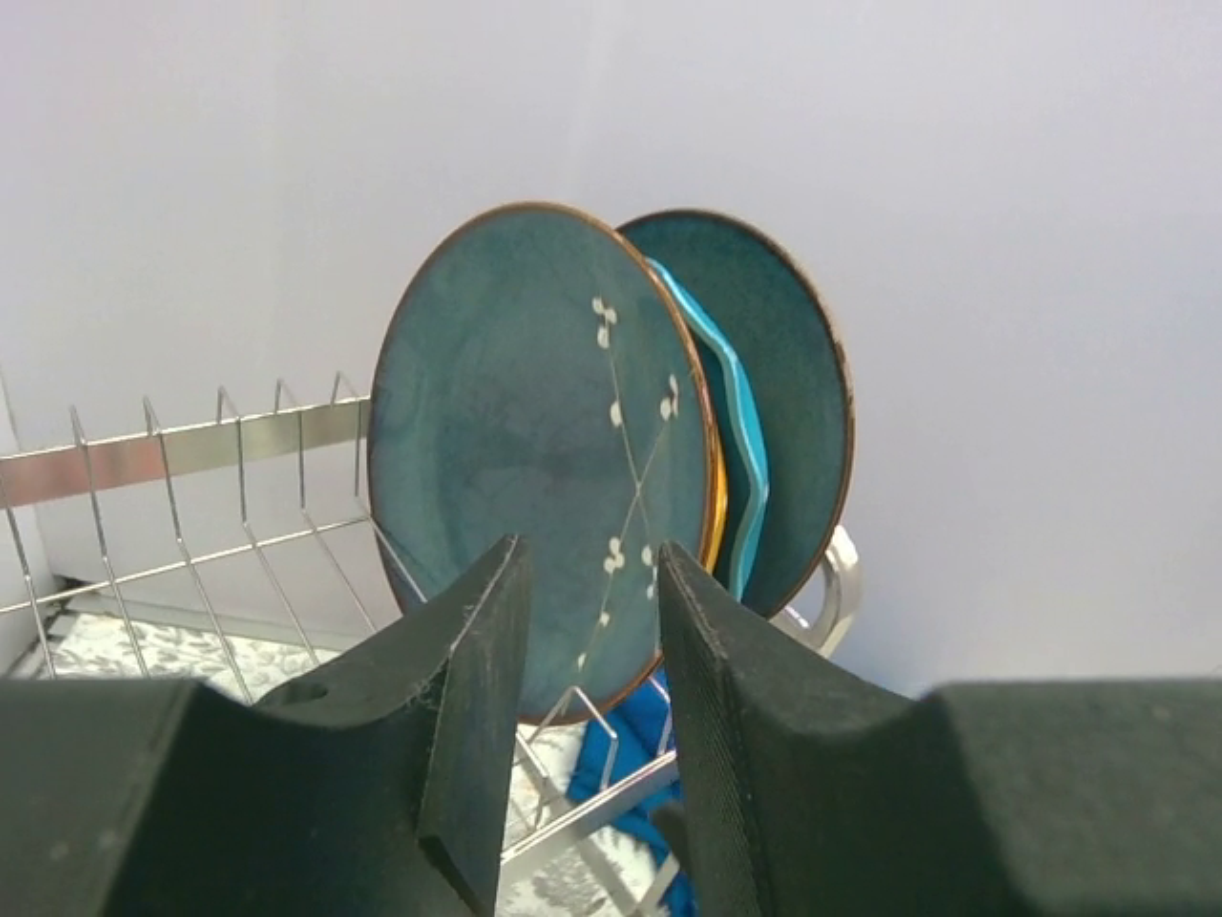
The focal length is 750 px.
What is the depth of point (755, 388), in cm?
34.0
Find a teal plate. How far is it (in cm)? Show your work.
Pixel: (541, 409)
Opposite edges: (522, 206), (564, 720)
Size in the image = √((564 − 522)² + (720 − 206)²) = 516 px
True size ≈ 20.4 cm
Depth = focal length × true size / size in the image = 750 × 20.4 / 516 = 29.7 cm
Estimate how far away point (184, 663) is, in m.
0.66
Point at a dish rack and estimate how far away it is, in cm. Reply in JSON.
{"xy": [86, 467], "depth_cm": 33.1}
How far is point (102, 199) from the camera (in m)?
0.50
